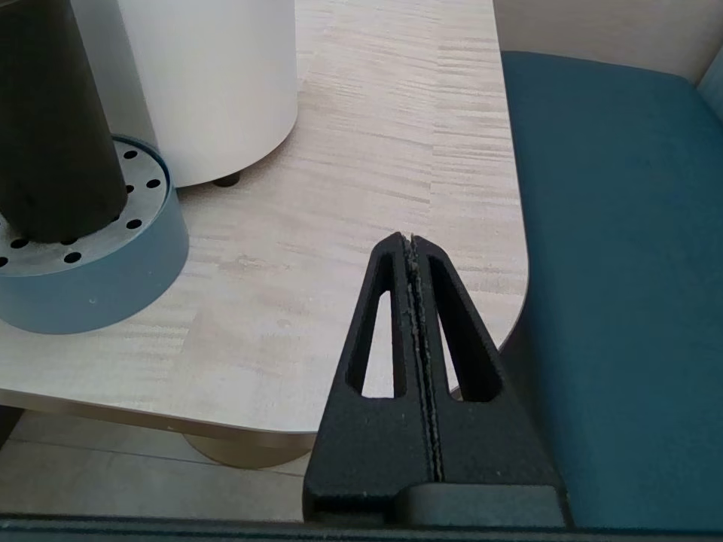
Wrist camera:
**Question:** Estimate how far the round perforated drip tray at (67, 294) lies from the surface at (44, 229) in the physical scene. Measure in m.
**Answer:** 0.035 meters

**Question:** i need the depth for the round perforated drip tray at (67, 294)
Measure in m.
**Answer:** 0.246 meters

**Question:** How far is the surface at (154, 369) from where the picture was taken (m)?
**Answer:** 0.254 meters

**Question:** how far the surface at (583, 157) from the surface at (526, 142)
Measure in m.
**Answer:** 0.108 meters

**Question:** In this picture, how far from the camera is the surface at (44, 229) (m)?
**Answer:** 0.247 meters

